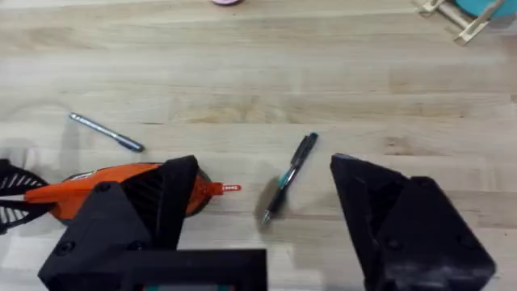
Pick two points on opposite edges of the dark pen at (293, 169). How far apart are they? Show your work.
Real size ≈ 14.5 cm
Endpoints: (264, 224), (313, 132)
Apparent size = sqrt((313 - 264)^2 + (224 - 132)^2) = 104 px
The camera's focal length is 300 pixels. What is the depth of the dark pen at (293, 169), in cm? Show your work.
Depth = focal length * real size / apparent size = 300 * 14.5 / 104 = 41.8 cm
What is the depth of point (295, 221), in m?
0.40
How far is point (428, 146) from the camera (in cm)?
40.2
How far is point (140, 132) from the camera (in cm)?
46.5
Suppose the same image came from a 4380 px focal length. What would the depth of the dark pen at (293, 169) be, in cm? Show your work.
Depth = focal length * real size / apparent size = 4380 * 14.5 / 104 = 610.7 cm
